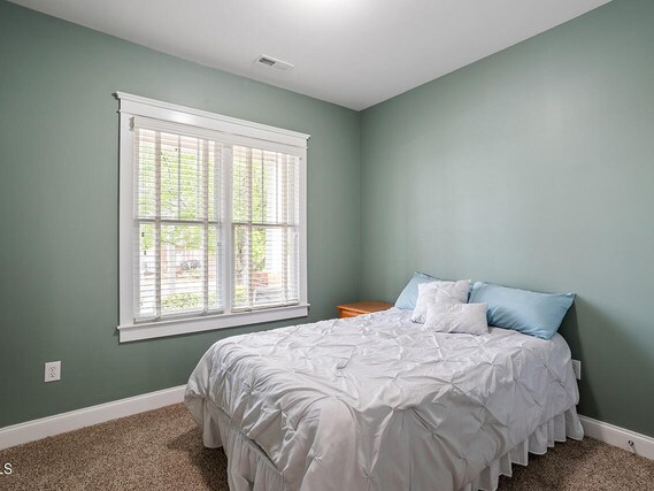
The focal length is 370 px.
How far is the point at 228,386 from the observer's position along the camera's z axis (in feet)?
6.41

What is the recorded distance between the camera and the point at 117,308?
9.15 feet

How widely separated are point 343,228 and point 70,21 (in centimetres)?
276

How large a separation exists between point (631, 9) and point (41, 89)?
376cm

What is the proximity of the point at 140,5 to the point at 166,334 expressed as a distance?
2.28 meters

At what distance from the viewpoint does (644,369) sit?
216 centimetres

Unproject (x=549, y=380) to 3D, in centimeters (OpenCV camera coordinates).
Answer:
(129, 78, 212)

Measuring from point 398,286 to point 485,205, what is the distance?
1.23 metres

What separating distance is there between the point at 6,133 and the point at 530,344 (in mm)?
3447

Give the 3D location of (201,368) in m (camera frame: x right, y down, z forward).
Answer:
(-0.74, 0.73, 2.26)

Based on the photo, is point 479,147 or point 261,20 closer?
point 261,20

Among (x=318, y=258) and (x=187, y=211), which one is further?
(x=318, y=258)

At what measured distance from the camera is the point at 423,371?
1.71 meters

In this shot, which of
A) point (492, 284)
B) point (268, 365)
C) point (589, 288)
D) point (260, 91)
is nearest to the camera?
point (268, 365)

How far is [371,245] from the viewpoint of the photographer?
409cm

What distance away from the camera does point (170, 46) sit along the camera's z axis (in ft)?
9.53

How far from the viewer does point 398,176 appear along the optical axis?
378 centimetres

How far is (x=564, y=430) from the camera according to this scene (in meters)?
2.26

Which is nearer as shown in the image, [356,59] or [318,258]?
[356,59]

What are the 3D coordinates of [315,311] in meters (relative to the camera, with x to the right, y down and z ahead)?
(-0.11, 0.67, 3.86)

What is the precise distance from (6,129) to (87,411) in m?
1.92

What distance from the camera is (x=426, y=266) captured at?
3.48 meters

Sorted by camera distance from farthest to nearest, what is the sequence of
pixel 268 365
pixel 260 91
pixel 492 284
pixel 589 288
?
pixel 260 91
pixel 492 284
pixel 589 288
pixel 268 365
